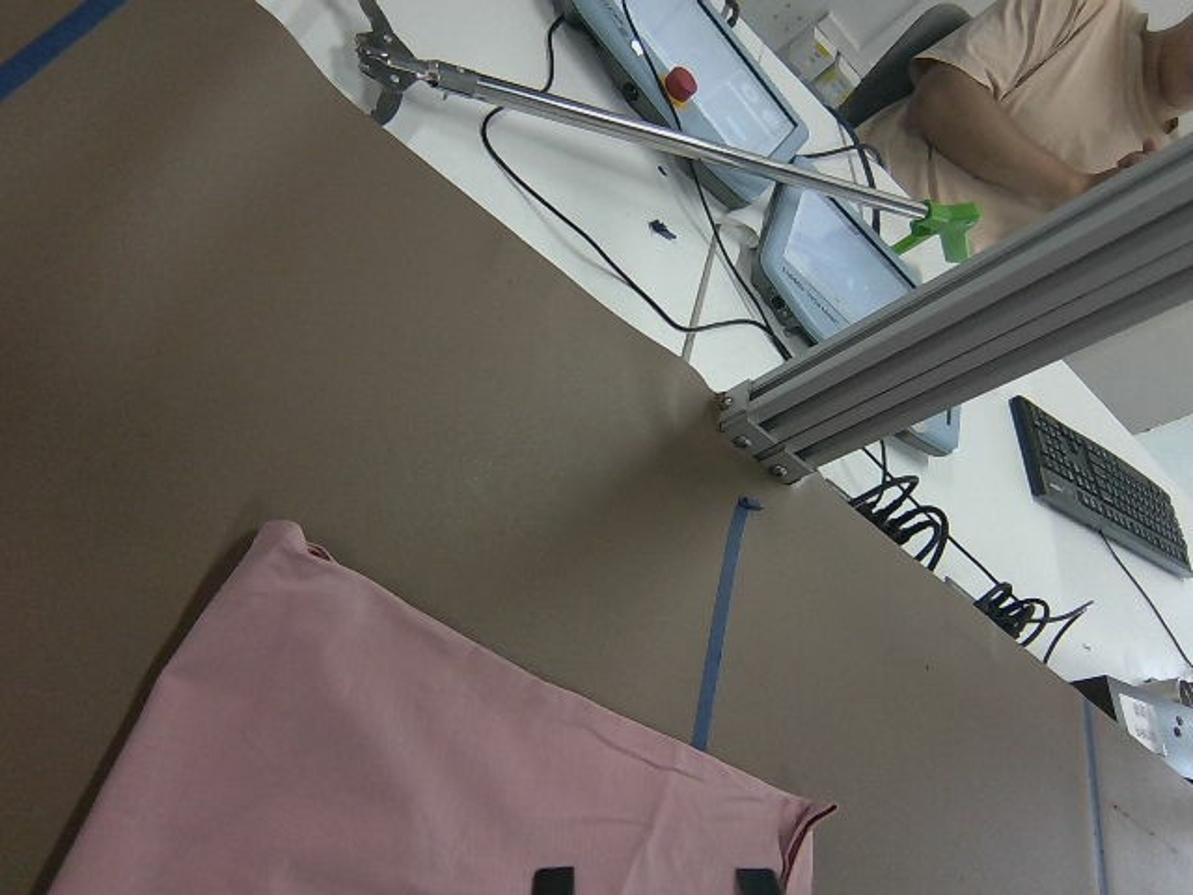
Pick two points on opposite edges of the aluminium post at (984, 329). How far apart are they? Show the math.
Real size ≈ 6.4 cm
Edges: (950, 269), (1012, 379)
Size in the image = √((1012 − 950)² + (379 − 269)²) = 126 px
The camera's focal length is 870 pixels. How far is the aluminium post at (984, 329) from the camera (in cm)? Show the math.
Depth = focal length × real size ÷ size in the image = 870 × 6.4 ÷ 126 = 44.2 cm
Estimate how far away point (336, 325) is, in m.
0.383
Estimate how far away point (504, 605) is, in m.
0.383
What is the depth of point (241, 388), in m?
0.343
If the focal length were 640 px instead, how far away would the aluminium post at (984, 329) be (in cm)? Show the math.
Depth = focal length × real size ÷ size in the image = 640 × 6.4 ÷ 126 = 32.5 cm
